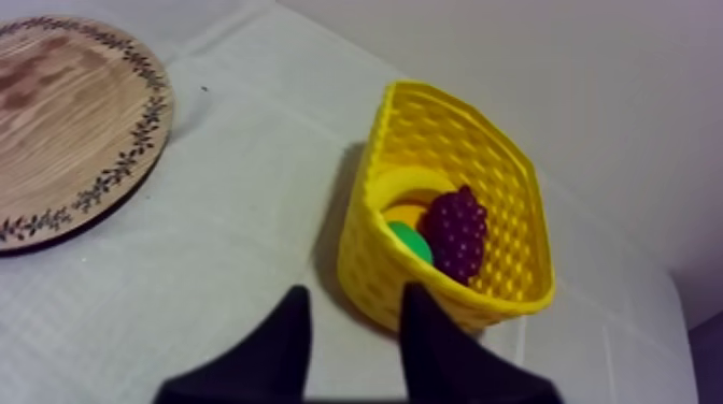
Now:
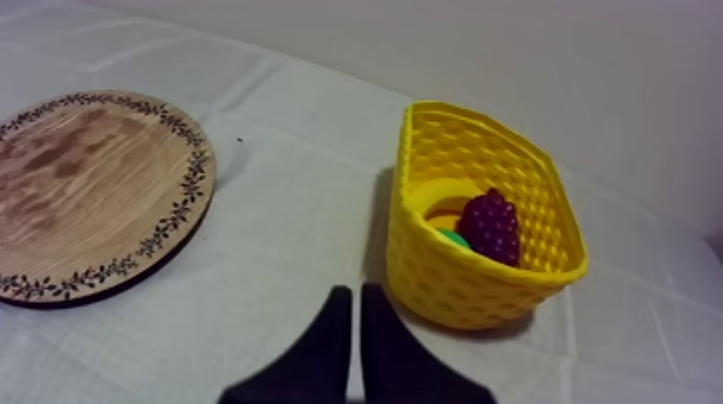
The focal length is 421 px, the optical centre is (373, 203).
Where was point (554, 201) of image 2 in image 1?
[529, 214]
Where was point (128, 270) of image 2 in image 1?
[61, 224]
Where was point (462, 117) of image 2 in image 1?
[447, 105]
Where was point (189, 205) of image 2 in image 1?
[137, 158]
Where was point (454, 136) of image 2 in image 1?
[435, 123]
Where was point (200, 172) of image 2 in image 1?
[155, 121]
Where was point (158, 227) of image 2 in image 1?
[100, 178]
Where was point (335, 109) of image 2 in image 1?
[314, 69]
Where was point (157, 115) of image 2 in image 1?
[121, 50]
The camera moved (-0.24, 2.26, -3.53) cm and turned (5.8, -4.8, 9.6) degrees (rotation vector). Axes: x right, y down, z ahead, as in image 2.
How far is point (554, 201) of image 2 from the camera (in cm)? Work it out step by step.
Match in image 1: (529, 214)
Lens distortion: too large to triangulate
Estimated depth ≈ 40.7 cm
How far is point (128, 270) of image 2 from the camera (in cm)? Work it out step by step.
Match in image 1: (61, 224)
Lens distortion: too large to triangulate
Estimated depth ≈ 28.3 cm
